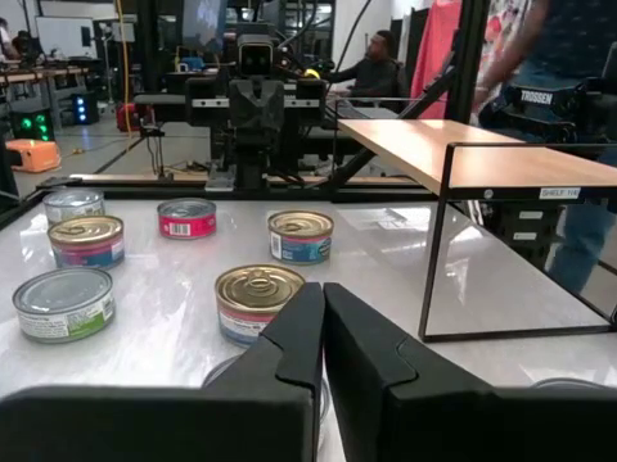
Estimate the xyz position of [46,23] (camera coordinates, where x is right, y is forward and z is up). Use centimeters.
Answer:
(-242.3, 368.7, 192.6)

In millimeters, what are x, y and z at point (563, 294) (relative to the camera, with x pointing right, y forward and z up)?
(294, 497, -74)

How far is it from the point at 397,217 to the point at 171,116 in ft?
2.299

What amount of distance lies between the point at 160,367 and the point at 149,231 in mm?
302

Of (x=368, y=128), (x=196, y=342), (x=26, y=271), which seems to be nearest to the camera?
(x=196, y=342)

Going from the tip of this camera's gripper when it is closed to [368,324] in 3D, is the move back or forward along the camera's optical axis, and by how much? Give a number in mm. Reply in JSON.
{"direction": "back", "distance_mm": 29}

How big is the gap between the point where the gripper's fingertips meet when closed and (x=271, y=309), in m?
0.255

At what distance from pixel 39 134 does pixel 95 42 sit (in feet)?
3.411

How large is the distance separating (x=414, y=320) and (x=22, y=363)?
14.17 inches

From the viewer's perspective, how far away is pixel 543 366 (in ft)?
1.220

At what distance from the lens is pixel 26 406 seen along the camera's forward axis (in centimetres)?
3.3

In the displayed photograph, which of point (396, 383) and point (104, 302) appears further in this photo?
point (104, 302)

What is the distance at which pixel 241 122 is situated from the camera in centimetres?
52.8

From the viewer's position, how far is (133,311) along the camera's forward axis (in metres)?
0.405

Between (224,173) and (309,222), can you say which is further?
(224,173)

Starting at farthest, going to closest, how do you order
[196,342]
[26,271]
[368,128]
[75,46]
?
[75,46]
[368,128]
[26,271]
[196,342]

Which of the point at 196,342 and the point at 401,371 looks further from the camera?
the point at 196,342

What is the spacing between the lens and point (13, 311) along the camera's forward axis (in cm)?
39.3

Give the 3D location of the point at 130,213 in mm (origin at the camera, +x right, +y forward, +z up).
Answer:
(-291, 661, 28)

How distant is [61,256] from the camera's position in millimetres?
460

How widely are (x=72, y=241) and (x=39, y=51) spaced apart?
14.120 ft

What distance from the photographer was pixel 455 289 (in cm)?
50.1

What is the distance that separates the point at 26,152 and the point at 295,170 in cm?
328.6

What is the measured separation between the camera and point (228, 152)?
0.751m

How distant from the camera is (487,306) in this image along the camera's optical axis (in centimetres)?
46.8

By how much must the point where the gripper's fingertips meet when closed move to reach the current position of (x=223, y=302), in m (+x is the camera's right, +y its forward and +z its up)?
(-0.078, 0.253, -0.043)

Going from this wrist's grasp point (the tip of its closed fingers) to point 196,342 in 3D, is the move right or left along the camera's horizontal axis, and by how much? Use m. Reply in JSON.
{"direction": "left", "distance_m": 0.105}
